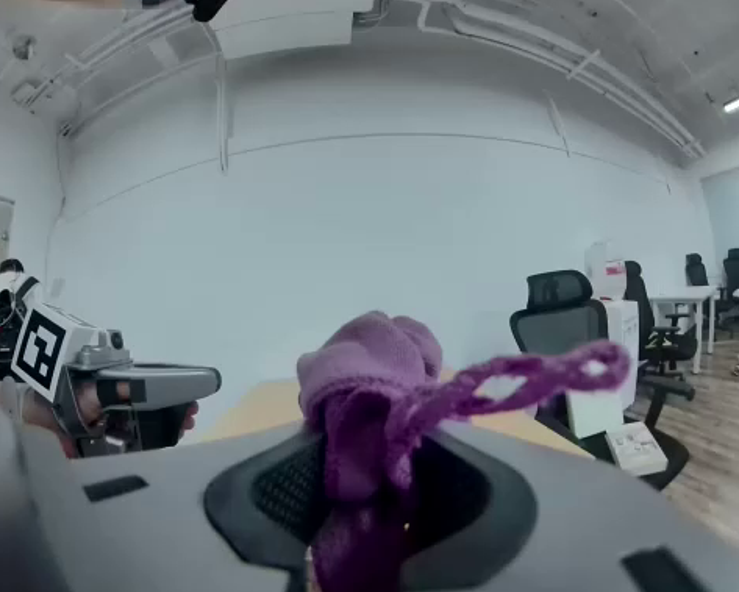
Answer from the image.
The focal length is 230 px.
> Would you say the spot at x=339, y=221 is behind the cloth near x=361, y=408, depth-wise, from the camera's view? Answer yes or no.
Yes
